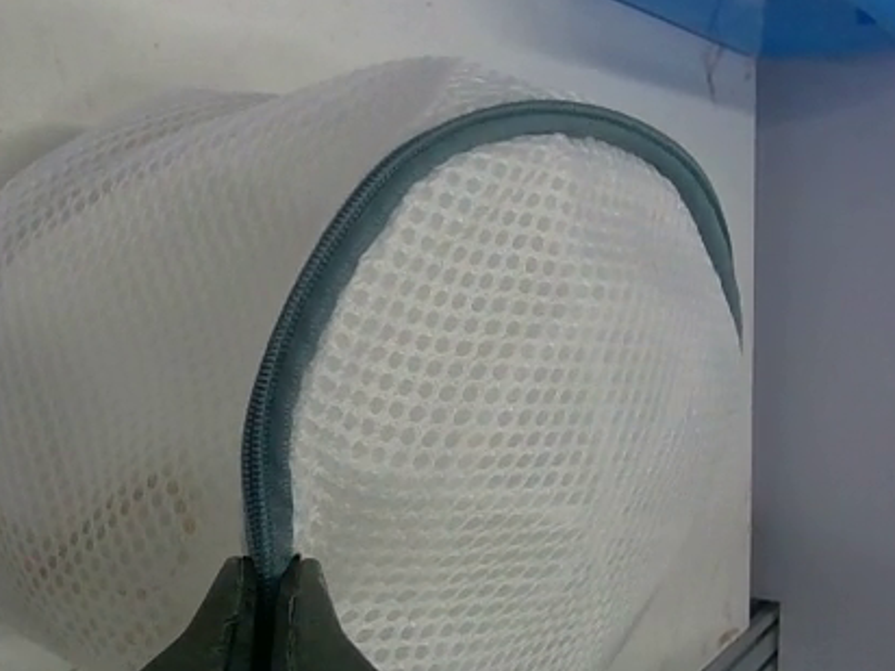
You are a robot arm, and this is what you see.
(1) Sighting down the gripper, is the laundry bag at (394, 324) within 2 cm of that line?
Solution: nope
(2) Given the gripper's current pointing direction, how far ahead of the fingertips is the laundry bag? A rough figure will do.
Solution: I'd say 3 cm.
